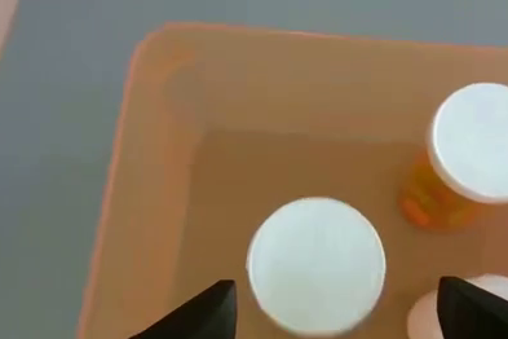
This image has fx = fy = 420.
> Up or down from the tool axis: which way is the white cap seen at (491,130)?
Up.
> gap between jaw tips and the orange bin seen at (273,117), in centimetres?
12.2 centimetres.
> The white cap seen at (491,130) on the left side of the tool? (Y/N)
N.
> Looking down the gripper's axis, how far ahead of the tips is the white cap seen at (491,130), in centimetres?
5.6 centimetres.
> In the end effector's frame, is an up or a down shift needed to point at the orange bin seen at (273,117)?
Up.
